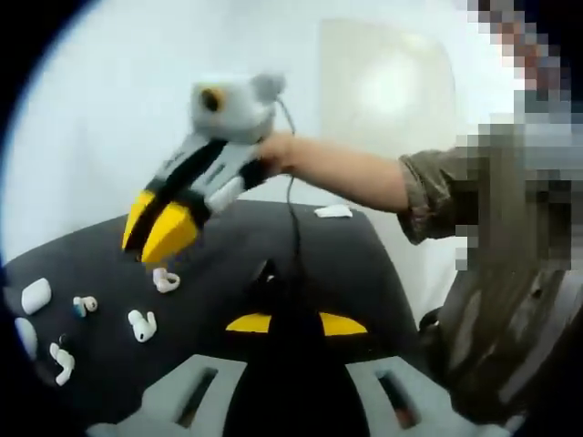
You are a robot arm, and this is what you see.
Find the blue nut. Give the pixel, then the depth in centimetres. not visible
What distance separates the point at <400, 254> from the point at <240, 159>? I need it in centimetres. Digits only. 69.9
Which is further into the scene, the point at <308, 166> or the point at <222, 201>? point at <308, 166>
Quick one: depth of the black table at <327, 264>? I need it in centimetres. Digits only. 22.9
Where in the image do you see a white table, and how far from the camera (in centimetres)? no white table in this image
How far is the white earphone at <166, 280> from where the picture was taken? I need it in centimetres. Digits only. 14.6
